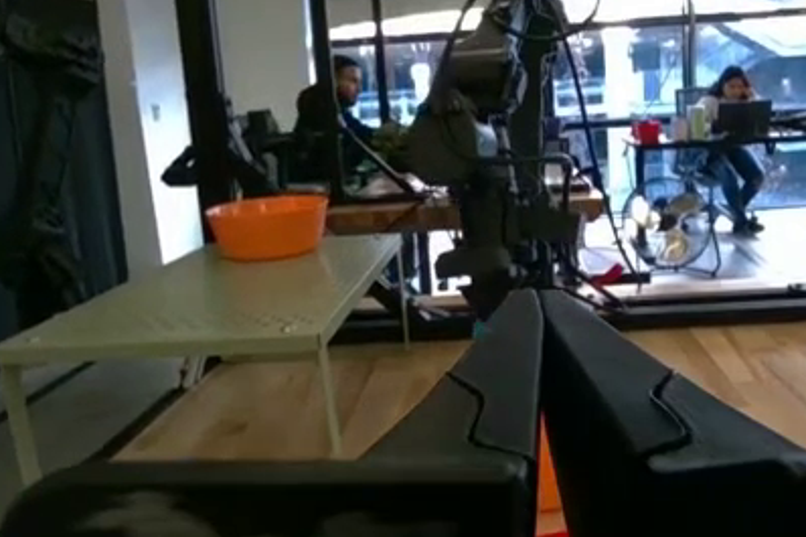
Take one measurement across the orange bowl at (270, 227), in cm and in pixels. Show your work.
True span ≈ 10.5 cm
Edge pixels: (216, 236), (324, 221)
Span in pixels = √((324 - 216)² + (236 - 221)²) = 109 px
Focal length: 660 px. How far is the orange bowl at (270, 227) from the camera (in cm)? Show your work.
Depth = focal length · true span / span in pixels = 660 · 10.5 / 109 = 63.6 cm
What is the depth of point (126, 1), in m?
3.25
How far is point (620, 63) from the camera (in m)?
4.38
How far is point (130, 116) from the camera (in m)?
3.31
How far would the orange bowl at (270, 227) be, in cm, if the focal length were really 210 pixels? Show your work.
Depth = focal length · true span / span in pixels = 210 · 10.5 / 109 = 20.2 cm
